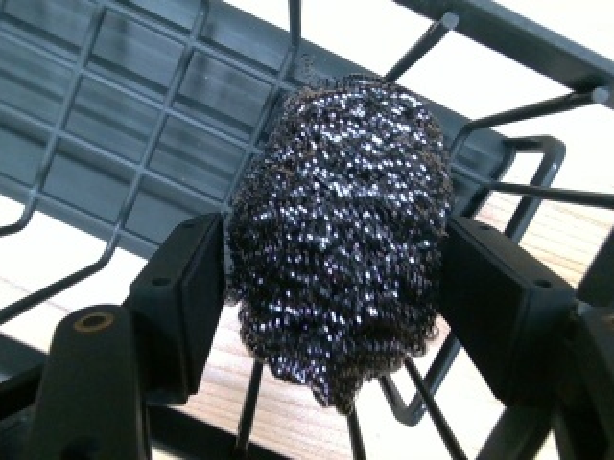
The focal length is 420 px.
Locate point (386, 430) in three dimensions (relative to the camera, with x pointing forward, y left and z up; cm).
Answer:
(18.5, -3.5, -8.9)

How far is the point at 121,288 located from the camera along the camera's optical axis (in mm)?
174

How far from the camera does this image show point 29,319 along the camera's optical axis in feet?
0.577

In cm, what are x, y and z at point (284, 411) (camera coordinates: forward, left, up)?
(18.3, 1.0, -8.0)

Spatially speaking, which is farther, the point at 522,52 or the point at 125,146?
the point at 125,146

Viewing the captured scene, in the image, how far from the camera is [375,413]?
7.24 inches

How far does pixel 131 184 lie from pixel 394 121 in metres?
0.090

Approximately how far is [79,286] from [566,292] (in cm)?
17.5

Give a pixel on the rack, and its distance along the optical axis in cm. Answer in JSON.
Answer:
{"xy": [66, 106], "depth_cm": 12.6}

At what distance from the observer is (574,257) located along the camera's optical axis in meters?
0.174

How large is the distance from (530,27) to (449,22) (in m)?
0.012

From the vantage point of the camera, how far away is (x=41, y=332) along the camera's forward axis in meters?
0.177

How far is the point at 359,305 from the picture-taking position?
8.1 centimetres

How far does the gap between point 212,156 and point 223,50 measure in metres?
0.033

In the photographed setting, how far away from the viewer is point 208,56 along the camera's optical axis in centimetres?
13.1

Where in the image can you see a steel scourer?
(342, 238)

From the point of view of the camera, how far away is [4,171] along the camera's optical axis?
5.90 inches

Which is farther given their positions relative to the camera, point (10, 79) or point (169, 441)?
point (10, 79)

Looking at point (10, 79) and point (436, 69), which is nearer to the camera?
point (10, 79)
